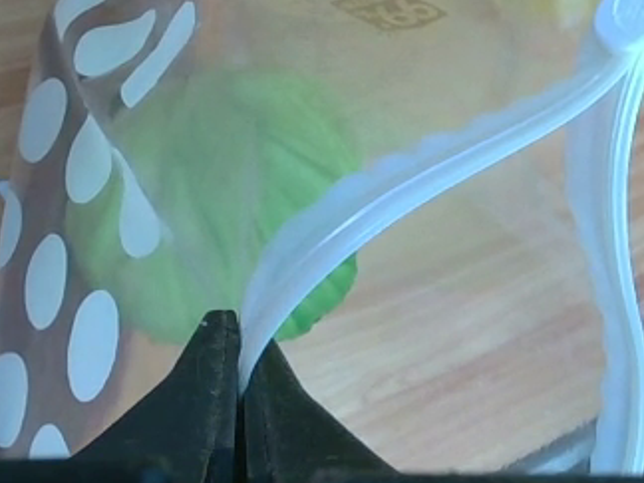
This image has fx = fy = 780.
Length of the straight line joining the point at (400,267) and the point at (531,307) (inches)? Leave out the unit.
3.7
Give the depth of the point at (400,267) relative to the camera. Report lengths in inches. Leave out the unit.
16.1
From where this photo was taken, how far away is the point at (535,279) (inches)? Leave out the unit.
17.9
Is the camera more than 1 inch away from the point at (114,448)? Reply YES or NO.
YES
